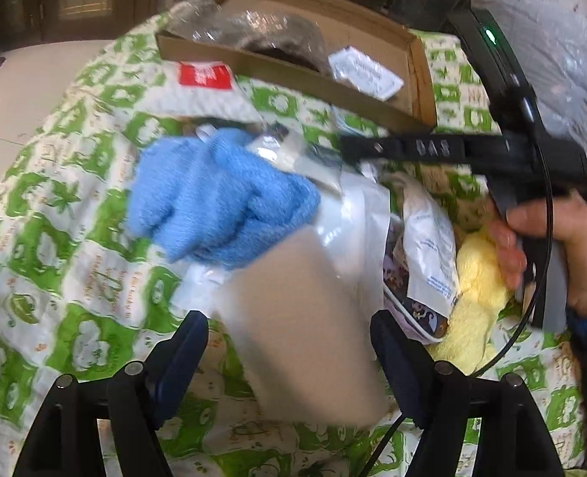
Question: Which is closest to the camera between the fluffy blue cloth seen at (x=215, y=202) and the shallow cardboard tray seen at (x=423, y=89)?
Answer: the fluffy blue cloth

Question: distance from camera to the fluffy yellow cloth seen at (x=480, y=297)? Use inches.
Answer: 6.5in

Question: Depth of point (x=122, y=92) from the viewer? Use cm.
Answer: 17.1cm

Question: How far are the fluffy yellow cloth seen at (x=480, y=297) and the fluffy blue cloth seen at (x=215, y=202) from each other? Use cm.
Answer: 19.4cm

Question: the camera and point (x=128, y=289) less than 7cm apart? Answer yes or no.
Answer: no

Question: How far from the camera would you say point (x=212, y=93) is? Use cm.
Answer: 15.7cm

